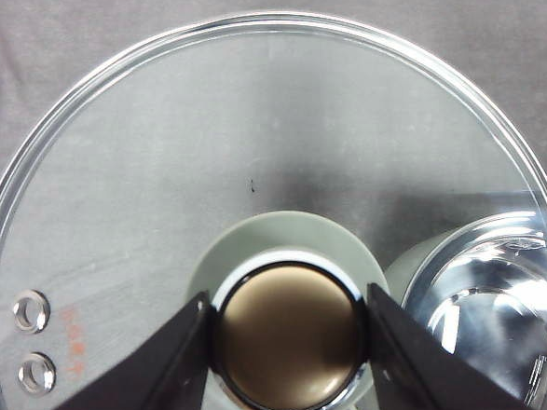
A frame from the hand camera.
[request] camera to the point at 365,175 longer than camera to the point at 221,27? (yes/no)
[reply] Yes.
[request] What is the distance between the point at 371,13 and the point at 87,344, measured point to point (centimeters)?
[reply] 52.6
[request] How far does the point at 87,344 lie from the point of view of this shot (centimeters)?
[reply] 44.9
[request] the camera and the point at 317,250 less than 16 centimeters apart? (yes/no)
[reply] Yes.
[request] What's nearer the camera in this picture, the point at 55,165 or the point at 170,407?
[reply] point at 170,407
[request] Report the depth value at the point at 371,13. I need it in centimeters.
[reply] 56.2
